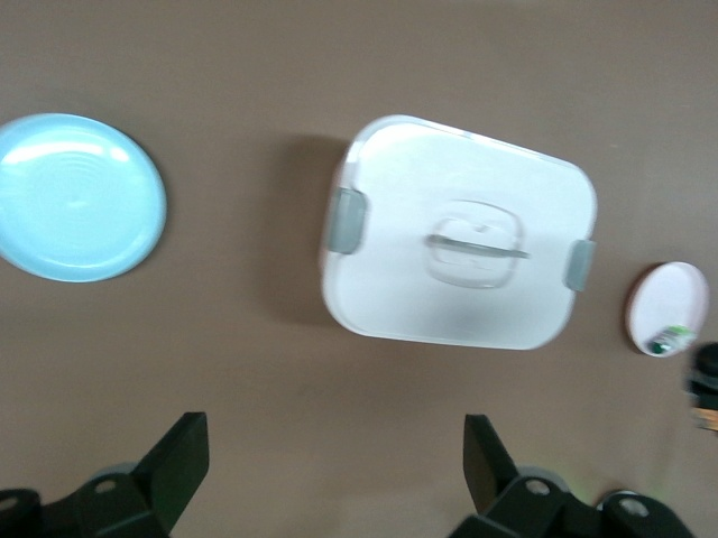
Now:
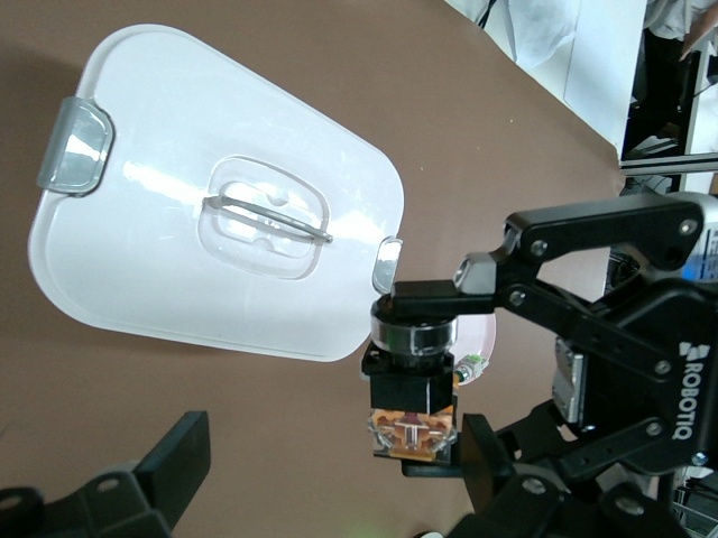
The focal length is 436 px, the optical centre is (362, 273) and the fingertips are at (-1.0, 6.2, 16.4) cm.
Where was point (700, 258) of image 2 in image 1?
out of view
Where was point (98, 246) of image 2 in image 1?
[363, 283]
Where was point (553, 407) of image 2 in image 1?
out of view
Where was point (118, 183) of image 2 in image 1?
[373, 239]
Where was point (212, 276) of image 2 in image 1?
[435, 293]
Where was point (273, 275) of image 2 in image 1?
[478, 286]
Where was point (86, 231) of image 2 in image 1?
[356, 275]
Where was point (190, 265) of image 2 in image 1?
[419, 287]
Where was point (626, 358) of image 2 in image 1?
out of view
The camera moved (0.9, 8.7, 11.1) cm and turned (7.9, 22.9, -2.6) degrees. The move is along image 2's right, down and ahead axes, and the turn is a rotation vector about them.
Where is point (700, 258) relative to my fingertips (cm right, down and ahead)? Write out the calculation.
In image 1: out of view, so can't triangulate
Depth ≈ 22.8 cm
Right of the camera ≈ 17.9 cm
Down from the camera ≈ -0.8 cm
From the fingertips = (right, down, depth) - fingertips = (17.9, -0.8, 22.8) - (-1.0, 6.2, 16.4) = (18.9, -7.0, 6.4) cm
Between the fingers? no
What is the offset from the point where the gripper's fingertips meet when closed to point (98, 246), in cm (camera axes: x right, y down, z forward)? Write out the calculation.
In image 1: (363, 283)
Lens distortion: small
With the camera's turn undone = (363, 283) rotated by (-7.9, -22.9, 2.6) degrees = (175, 344)
Disparity in y = 344 - 246 = 98 px
Pixels from centre = 344 - 273 = 71 px
Depth = (focal length * move down - pixels from centre * move ahead) / disparity = (436 * 8.7 - 71 * 11.1) / 98 = (3793.2 - 788.1) / 98 = 3005.1 / 98 = 30.7 cm
Right of the camera ≈ -18.8 cm
Down from the camera ≈ -2.0 cm
From the fingertips = (right, down, depth) - fingertips = (-18.8, -2.0, 30.7) - (-1.0, 6.2, 16.4) = (-17.8, -8.2, 14.3) cm
Between the fingers? no
